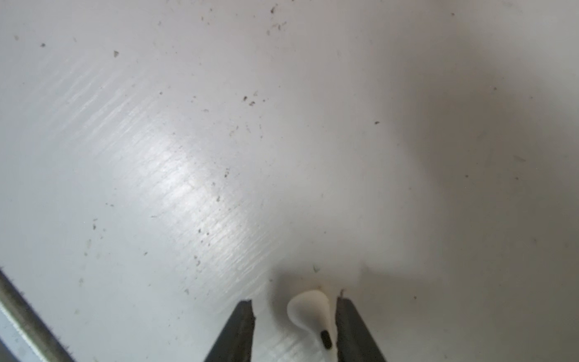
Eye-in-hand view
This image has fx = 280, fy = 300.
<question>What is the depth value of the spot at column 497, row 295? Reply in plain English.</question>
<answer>11.6 cm, roughly.</answer>
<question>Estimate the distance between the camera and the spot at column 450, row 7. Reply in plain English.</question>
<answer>The camera is 10.7 cm from the spot at column 450, row 7.</answer>
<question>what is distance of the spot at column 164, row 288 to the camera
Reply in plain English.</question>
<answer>It's roughly 11.7 cm from the lens.</answer>
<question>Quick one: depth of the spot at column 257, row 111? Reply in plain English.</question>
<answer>I'd say 11.1 cm.</answer>
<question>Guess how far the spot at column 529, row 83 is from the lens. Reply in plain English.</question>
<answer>10.9 cm.</answer>
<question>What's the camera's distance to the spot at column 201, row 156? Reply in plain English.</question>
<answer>11.2 cm, roughly.</answer>
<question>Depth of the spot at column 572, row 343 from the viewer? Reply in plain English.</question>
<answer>The spot at column 572, row 343 sits about 11.7 cm away.</answer>
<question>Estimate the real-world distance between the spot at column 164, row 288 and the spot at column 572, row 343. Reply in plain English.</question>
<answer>16.7 cm</answer>
